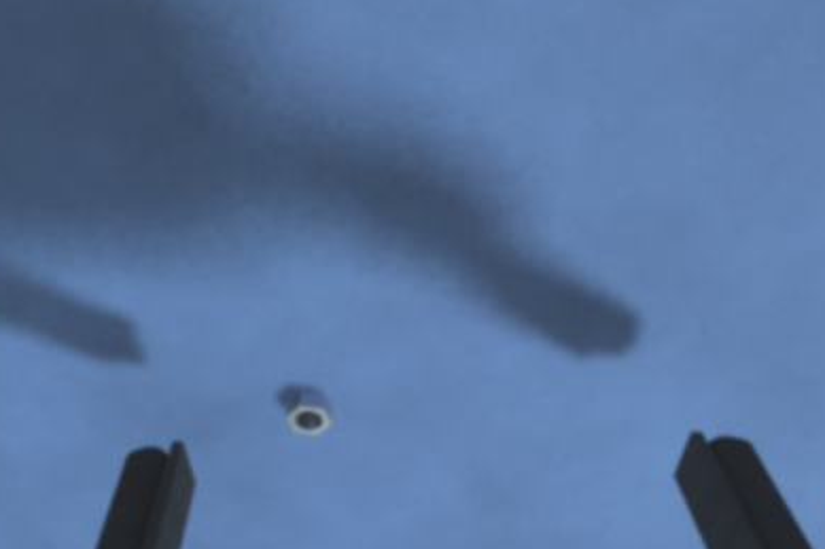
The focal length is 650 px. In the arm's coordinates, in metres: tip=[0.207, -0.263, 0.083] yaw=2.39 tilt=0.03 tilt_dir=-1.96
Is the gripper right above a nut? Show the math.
Nut: pixel (310, 418)
Going straight down, the gripper lands at: (422, 368)
Gap right in the image ≈ -0.028 m
Gap up in the image ≈ -0.015 m
Image right, in the arm's axes = (cos(yaw), sin(yaw)) = (cos(2.39), sin(2.39)) = (-0.731, 0.683)
Image up, in the arm's axes = (-sin(yaw), cos(yaw)) = (-0.683, -0.731)
Move = gap right · image right + gap up · image up = -0.028 · (-0.731, 0.683) + (-0.015) · (-0.683, -0.731) = (0.031, -0.008) m
Goal = tip + move = (0.207, -0.263) + (0.031, -0.008) = (0.238, -0.271) m
Distance to move = √(0.031² + (-0.008)²) = 0.032 m
Lined up (within 0.02 m)? 0.032 ≥ 0.02, so no
